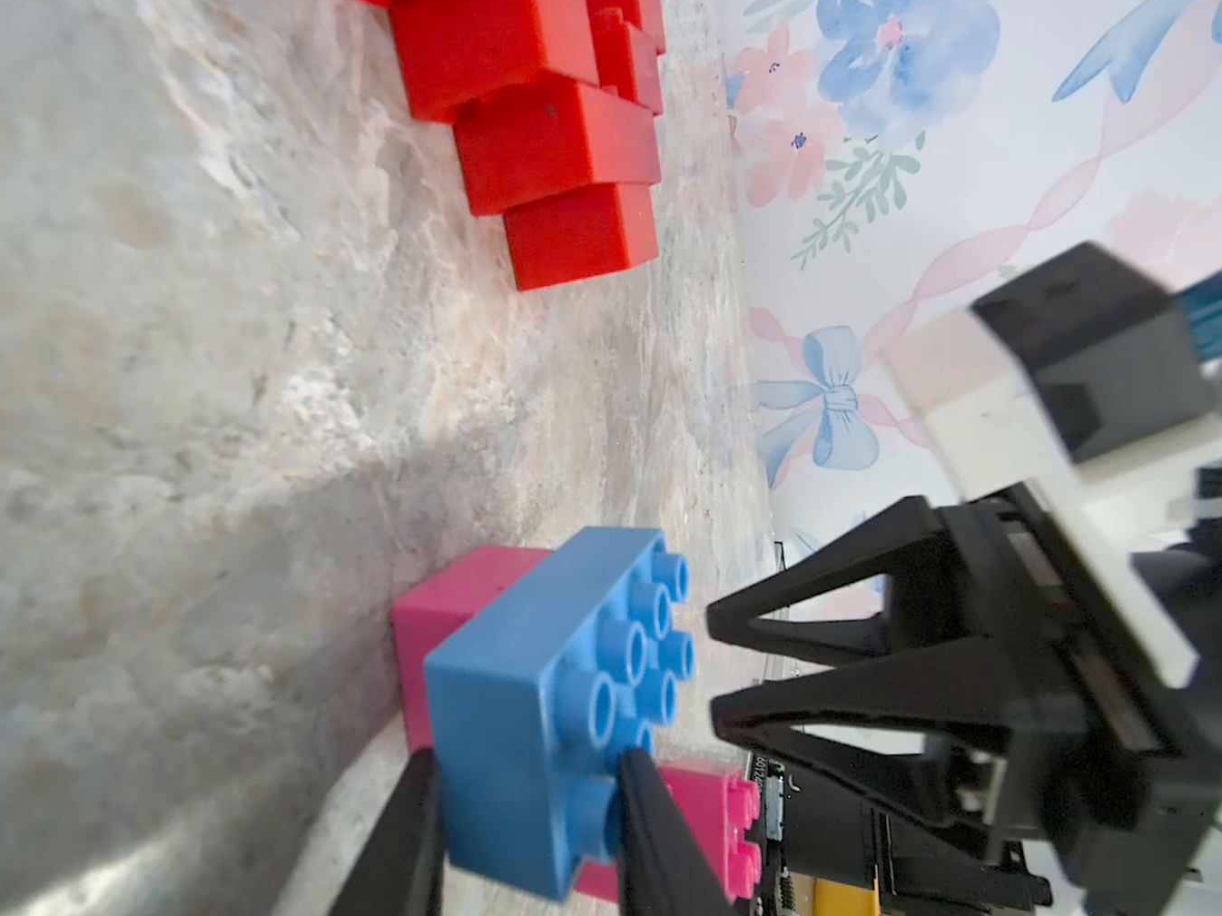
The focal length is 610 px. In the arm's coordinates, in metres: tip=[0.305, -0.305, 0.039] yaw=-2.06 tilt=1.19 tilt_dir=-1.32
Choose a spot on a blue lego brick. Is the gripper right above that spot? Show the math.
Blue lego brick: at (521, 711)
Spot straight below the gripper: (395, 746)
Offset right in the image ≈ -0.016 m, ignoring height (the point only appears right of the landing spot because of the viewpoint)
Offset up in the image ≈ 0.012 m
Image right, in the arm's axes = (cos(yaw), sin(yaw)) = (cos(-2.06), sin(-2.06)) = (-0.470, -0.883)
Image up, in the arm's axes = (-sin(yaw), cos(yaw)) = (0.883, -0.470)
Move = offset right × image right + offset up × image up = -0.016 × (-0.470, -0.883) + 0.012 × (0.883, -0.470) = (0.018, 0.008) m
New position = tip + move = (0.305, -0.305) + (0.018, 0.008) = (0.323, -0.297) m
Length of the move = √(0.018² + 0.008²) = 0.01970 m
Lined up (within 0.02 m)? 0.01970 < 0.02, so yes
